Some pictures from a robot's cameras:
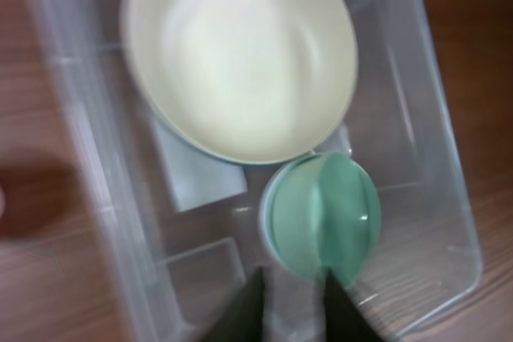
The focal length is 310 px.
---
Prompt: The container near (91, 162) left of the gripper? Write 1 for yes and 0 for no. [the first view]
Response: 1

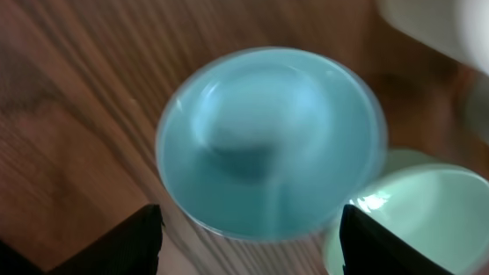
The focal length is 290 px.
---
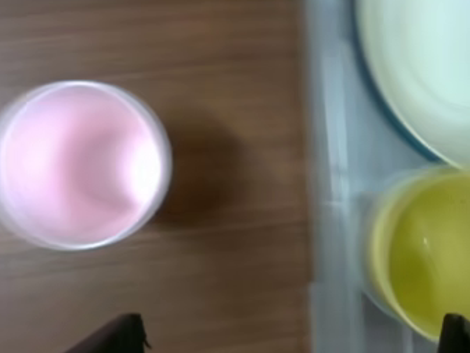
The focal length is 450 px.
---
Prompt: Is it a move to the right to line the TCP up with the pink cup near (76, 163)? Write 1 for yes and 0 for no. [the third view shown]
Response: 0

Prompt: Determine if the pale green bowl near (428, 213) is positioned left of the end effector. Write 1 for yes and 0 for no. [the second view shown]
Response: 0

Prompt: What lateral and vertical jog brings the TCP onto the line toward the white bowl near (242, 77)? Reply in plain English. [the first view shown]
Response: 5.4 cm to the left and 2.1 cm up in the gripper frame.

